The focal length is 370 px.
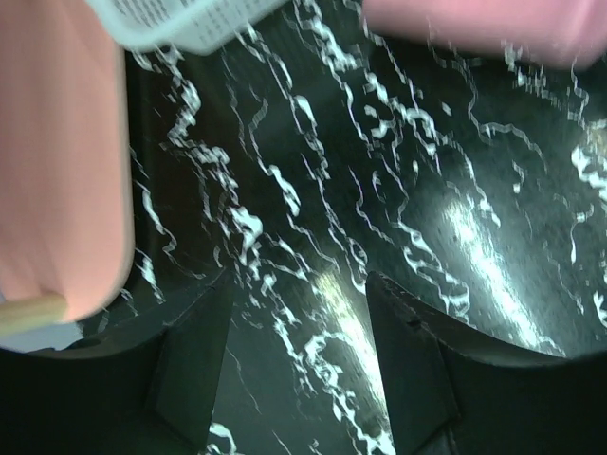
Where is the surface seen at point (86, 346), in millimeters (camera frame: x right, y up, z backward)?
(-43, -23, -71)

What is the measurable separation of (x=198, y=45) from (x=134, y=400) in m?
0.362

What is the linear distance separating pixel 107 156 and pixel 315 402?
12.89 inches

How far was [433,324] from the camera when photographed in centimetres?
9.1

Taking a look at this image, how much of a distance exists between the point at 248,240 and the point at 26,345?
10.52 inches

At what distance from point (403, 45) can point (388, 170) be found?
11.9 cm

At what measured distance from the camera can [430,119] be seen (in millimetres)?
343

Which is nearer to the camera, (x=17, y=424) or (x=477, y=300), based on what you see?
(x=17, y=424)

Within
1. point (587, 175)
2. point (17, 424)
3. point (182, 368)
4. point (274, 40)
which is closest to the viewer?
point (17, 424)

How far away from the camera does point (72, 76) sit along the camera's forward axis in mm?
388

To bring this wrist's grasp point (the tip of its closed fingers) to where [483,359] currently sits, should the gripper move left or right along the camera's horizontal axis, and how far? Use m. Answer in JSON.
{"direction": "right", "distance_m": 0.032}

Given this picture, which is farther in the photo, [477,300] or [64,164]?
[64,164]

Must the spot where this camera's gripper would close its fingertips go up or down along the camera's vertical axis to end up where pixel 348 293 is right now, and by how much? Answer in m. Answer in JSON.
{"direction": "down", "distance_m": 0.041}

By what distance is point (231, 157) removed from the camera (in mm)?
383

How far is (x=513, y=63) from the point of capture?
0.329 metres

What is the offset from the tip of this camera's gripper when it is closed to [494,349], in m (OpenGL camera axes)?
(0.041, -0.005, 0.073)

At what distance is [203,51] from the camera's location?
1.219ft

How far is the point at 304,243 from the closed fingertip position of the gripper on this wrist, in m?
0.218

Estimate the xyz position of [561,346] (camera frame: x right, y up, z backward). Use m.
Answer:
(0.226, -0.102, -0.322)

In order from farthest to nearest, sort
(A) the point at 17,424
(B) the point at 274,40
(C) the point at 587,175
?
(B) the point at 274,40 → (C) the point at 587,175 → (A) the point at 17,424

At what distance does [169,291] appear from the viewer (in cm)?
39.7

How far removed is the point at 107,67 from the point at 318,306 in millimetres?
329

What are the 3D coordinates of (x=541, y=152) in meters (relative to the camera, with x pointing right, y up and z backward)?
(0.210, 0.070, -0.325)

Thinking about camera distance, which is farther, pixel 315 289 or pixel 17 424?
pixel 315 289

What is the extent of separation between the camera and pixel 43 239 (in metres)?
0.394

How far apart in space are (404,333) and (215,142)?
0.334 metres

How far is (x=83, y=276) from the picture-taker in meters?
0.384
